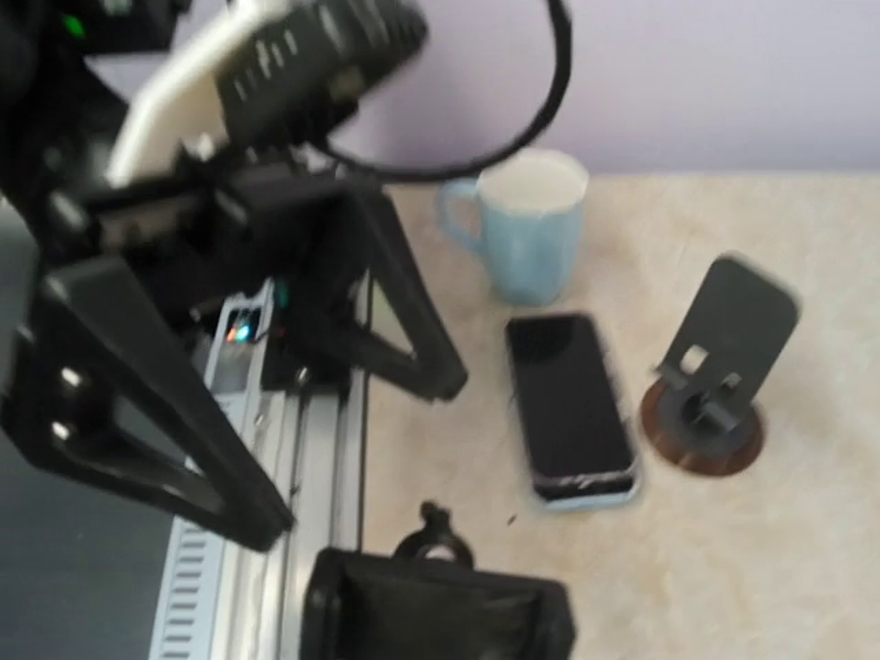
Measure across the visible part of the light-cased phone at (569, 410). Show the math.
Real size ≈ 7.0 cm
Edges: (520, 420), (616, 402)
Size in pixels = √((616 − 520)² + (420 − 402)²) = 98 px
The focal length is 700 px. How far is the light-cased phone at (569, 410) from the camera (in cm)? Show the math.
Distance from the camera = focal length × real size / size in pixels = 700 × 7.0 / 98 = 50.0 cm
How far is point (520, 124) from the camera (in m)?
0.724
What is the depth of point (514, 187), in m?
0.560
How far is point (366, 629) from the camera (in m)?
0.181
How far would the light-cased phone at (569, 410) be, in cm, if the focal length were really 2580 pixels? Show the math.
Distance from the camera = focal length × real size / size in pixels = 2580 × 7.0 / 98 = 184.3 cm
